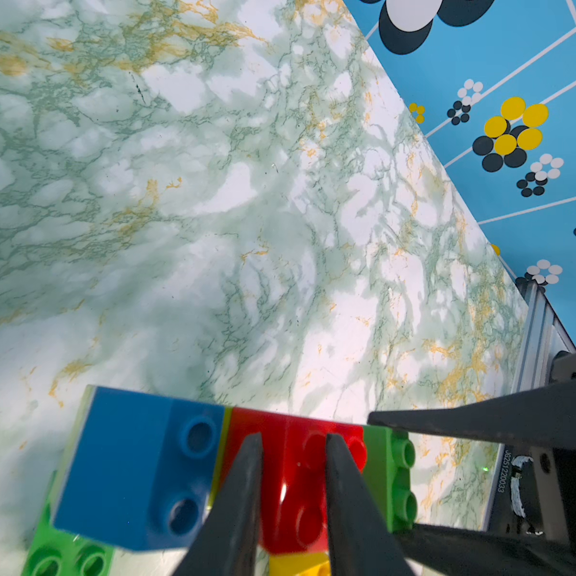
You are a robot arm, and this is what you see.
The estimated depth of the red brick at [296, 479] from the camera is 92 millimeters.
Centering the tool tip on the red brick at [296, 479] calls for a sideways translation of 3 millimeters right.
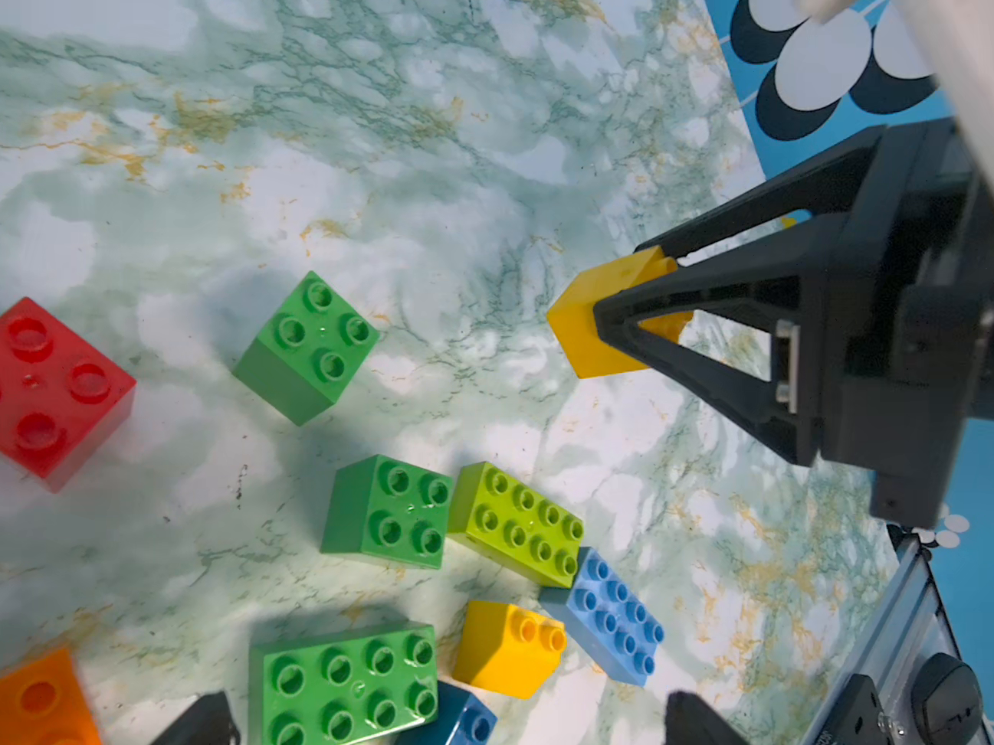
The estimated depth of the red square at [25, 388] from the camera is 127 millimeters.
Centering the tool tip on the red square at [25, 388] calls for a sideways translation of 102 millimeters left.
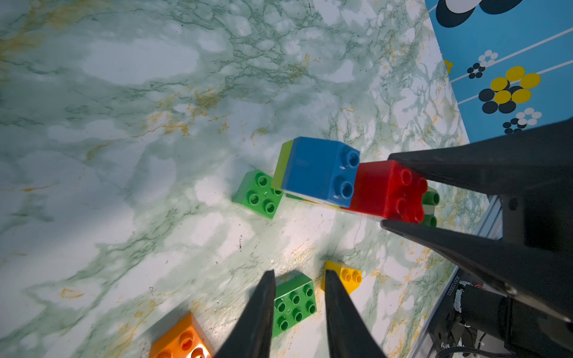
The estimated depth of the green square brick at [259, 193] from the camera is 174 millimeters.
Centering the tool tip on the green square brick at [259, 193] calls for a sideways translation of 31 millimeters left.
